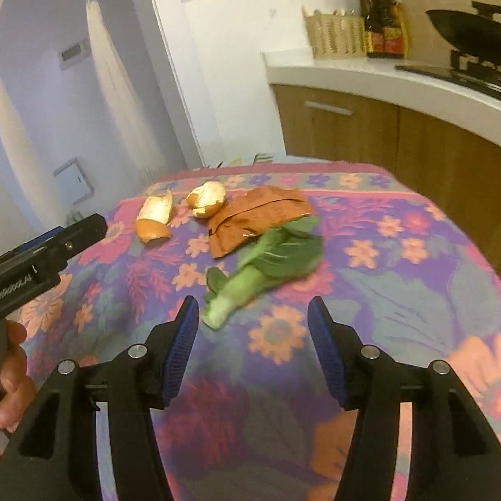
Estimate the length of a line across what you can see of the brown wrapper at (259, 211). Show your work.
Real size ≈ 9.8 cm
Edge pixels: (209, 236), (300, 192)
Size in the image = √((300 − 209)² + (236 − 192)²) = 101 px
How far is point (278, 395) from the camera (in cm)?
13.9
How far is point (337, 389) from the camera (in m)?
0.071
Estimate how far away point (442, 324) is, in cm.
13.8
